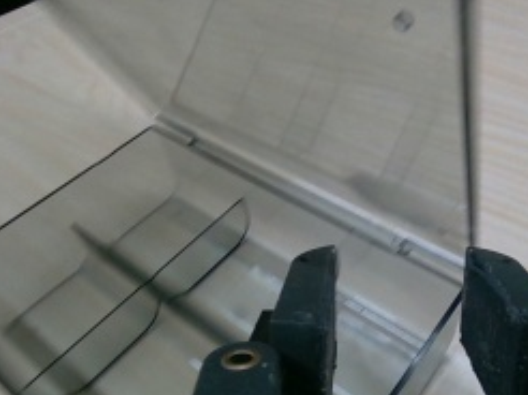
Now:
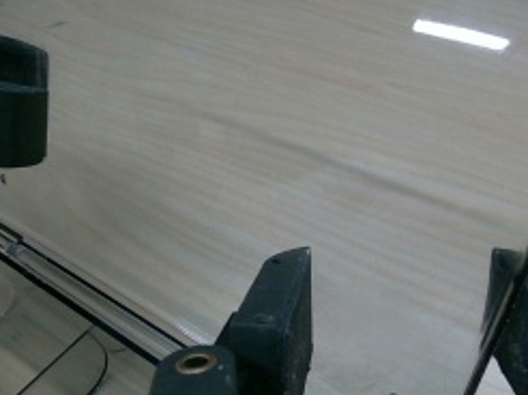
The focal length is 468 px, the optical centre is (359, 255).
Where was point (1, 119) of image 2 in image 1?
moved
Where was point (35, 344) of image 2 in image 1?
[189, 217]
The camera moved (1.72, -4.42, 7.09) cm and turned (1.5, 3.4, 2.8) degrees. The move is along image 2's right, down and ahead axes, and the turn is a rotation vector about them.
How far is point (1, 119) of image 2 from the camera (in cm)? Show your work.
In image 1: it moved, so can't triangulate
Depth by eye ~ 12.2 cm
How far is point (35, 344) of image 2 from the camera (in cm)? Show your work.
In image 1: (189, 217)
Lens distortion: small
With the camera's turn undone = (189, 217) rotated by (-1.5, -3.4, -2.8) degrees = (156, 238)
Parallax in x = 156 - 35 = 121 px
Pixels from centre = 156 - 359 = -203 px
Depth = (focal length * move right - pixels from centre * move ahead) / parallax = (468 * 1.72 - (-203) * 7.09) / 121 = (804.96 - (-1439.27)) / 121 = 2244.23 / 121 = 18.5 cm
